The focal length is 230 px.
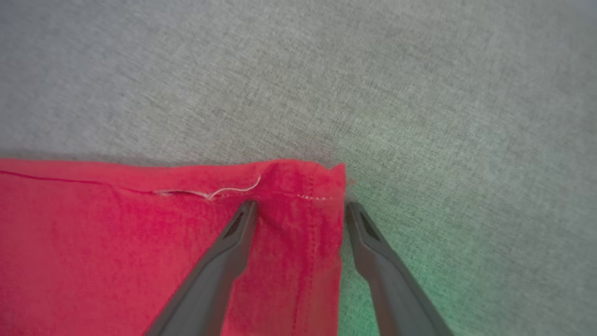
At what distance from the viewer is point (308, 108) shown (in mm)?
122

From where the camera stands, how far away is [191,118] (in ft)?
0.410

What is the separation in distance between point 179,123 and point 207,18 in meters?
0.064

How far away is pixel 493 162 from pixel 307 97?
0.099m

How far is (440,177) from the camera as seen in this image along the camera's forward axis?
11.4 cm

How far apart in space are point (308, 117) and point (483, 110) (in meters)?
0.090

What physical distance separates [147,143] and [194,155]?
2.7 centimetres

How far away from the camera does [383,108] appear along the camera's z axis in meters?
0.119

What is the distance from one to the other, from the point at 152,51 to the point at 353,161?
0.130 meters

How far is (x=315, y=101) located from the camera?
12.2cm

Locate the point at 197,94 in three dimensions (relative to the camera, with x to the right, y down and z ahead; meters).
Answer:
(-0.056, -0.049, 0.126)

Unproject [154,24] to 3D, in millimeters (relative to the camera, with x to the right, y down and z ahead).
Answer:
(-85, -95, 132)

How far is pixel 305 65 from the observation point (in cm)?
12.4

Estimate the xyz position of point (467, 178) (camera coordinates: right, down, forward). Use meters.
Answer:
(0.084, -0.003, 0.113)

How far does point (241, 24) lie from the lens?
129mm

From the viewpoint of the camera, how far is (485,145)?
0.374ft

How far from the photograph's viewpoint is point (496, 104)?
11.5 cm

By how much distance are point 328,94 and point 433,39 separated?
0.210 feet
